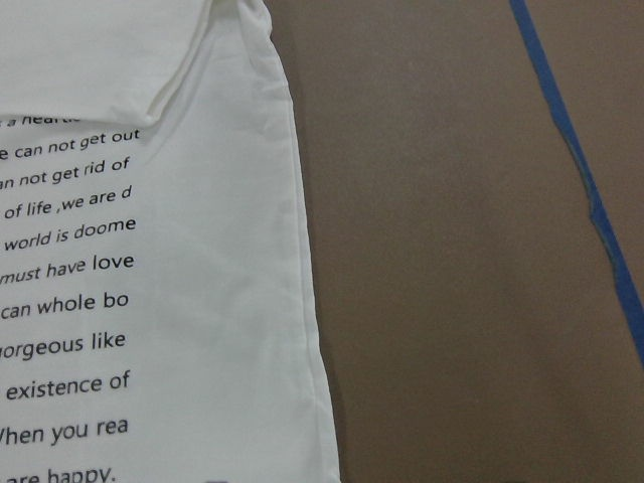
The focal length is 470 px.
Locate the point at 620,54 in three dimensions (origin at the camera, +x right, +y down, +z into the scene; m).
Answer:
(0.184, -0.115, 0.287)

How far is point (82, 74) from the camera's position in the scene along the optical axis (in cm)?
32.0

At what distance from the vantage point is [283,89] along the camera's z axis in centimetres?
30.2

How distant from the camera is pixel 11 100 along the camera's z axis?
12.60 inches

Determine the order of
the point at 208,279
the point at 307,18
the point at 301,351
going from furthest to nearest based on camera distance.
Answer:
the point at 307,18
the point at 208,279
the point at 301,351

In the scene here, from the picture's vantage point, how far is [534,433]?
0.219m

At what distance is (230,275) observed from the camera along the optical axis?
263 mm

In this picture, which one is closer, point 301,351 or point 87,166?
point 301,351

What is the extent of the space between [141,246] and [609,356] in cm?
25.6

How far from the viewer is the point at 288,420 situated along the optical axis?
23.1cm

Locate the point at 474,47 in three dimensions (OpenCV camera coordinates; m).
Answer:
(0.098, -0.124, 0.300)

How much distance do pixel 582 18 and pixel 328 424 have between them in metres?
0.294

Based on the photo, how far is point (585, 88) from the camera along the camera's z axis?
0.281 meters

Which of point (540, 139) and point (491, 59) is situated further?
point (491, 59)

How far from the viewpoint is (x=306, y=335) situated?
0.246 m

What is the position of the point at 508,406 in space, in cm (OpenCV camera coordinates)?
(9.0, 8.0, 22.5)

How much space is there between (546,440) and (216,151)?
0.240m

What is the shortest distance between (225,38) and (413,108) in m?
0.140

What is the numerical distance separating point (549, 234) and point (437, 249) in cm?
6.1

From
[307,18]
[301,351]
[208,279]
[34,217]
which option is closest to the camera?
[301,351]

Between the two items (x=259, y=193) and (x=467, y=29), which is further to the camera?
(x=467, y=29)

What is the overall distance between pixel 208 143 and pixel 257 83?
5.2 centimetres

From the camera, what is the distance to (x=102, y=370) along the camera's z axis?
250 millimetres
